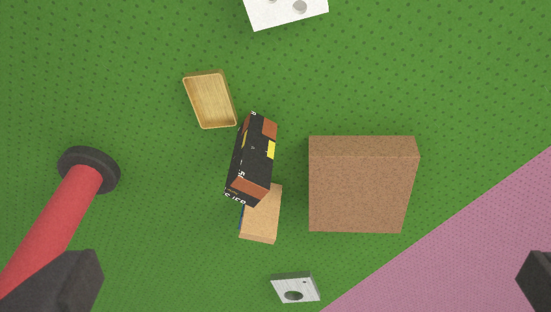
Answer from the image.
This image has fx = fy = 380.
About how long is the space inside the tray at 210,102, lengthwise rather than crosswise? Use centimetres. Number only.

7.6

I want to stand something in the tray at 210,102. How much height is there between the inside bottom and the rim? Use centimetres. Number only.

0.9

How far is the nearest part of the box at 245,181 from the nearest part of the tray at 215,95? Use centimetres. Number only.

0.8

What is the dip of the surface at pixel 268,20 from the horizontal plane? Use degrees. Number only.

0

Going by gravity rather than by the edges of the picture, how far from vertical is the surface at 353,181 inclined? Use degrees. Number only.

90

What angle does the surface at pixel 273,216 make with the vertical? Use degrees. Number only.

10

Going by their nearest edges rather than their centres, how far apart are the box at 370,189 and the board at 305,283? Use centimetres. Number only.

18.5

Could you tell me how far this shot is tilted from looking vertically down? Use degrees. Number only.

43

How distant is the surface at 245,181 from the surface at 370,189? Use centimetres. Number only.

19.5

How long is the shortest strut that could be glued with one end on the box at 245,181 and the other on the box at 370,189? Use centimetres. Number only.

4.6

